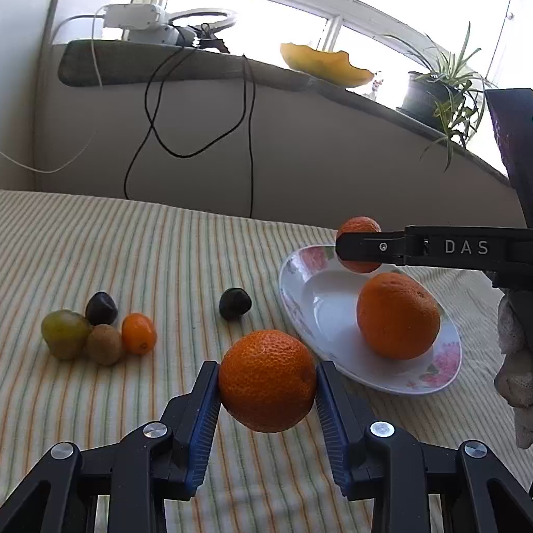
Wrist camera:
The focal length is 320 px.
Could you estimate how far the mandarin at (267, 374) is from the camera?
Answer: 9.9 centimetres
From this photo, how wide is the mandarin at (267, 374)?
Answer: 3.4 centimetres
